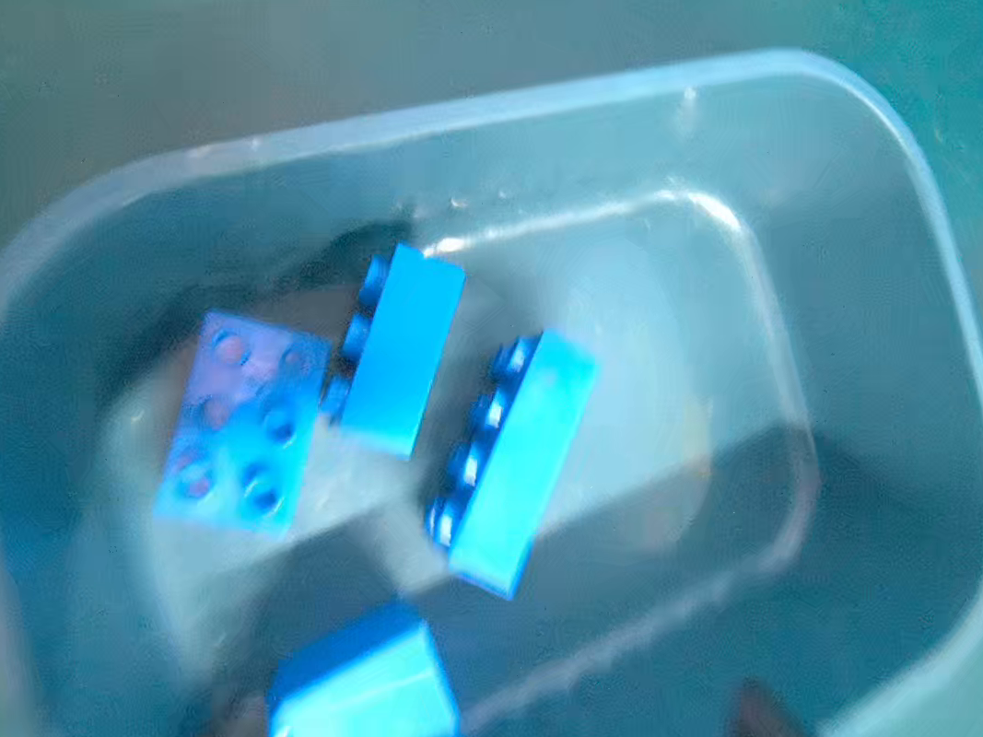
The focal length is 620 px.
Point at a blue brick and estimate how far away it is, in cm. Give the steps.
Pixel: (485, 515)
Edge pixels: (465, 440), (557, 475)
Size in the image = sqrt((557 - 465)**2 + (475 - 440)**2) = 98 px
Physical size ~ 2.7 cm
Distance = focal length * physical size / size in the image = 620 * 2.7 / 98 = 17.1 cm
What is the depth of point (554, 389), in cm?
17.1
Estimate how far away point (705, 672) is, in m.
0.189
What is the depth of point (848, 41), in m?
0.260
